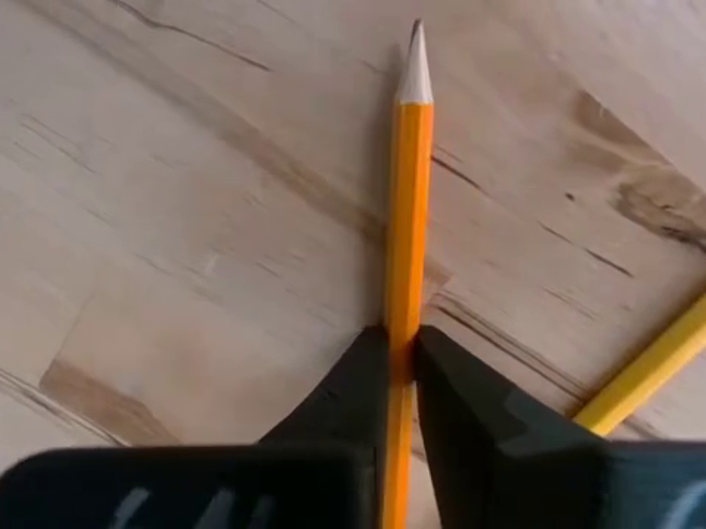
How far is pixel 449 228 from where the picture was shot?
0.331 feet

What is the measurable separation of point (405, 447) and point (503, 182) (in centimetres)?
6.5

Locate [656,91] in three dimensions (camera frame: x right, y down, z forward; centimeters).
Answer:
(5.8, -3.3, 9.0)

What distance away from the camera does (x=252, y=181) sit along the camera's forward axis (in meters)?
0.100

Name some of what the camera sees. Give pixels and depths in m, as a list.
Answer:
- yellow-orange pencil [705,315]: 0.101 m
- thin orange pencil [403,206]: 0.094 m

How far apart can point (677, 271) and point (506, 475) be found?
0.074m

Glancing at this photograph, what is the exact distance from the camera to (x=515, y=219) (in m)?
0.099

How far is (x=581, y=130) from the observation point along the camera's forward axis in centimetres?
9.3

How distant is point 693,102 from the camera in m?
0.090

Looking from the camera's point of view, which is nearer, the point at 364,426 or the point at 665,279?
the point at 364,426

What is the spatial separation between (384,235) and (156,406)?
0.072 m

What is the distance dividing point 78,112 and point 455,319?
0.091m

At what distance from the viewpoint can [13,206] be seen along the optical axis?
0.105 metres

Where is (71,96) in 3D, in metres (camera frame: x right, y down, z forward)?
(-0.057, -0.034, 0.096)

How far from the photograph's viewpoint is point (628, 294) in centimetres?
10.3

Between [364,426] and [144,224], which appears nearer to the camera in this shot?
[364,426]

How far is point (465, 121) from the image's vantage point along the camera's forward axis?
9.4 cm

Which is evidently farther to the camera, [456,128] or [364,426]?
[456,128]
